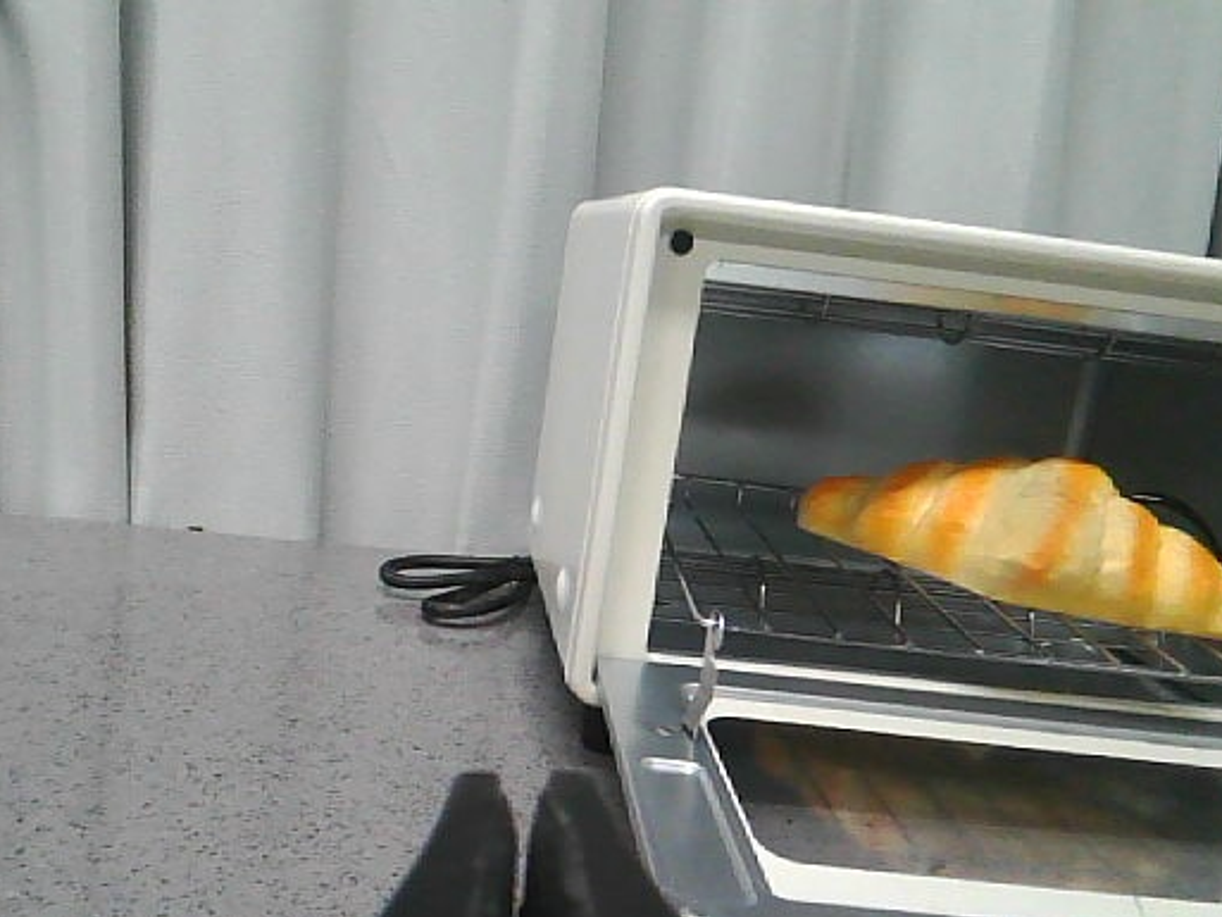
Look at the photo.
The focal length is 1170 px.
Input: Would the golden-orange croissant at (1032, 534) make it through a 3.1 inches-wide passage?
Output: Yes
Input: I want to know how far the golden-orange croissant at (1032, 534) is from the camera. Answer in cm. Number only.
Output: 40.5
